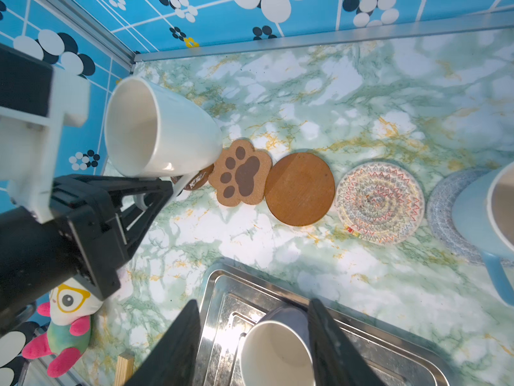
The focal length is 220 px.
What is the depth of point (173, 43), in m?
0.542
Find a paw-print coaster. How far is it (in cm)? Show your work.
Pixel: (241, 172)
Opposite edges: (231, 206), (248, 141)
Apparent size = √((248 - 231)² + (206 - 141)²) = 67 px
Physical size ≈ 11.6 cm
Depth = focal length × physical size / apparent size = 220 × 11.6 / 67 = 38.1 cm
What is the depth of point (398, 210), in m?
0.284
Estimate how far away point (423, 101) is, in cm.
30.2
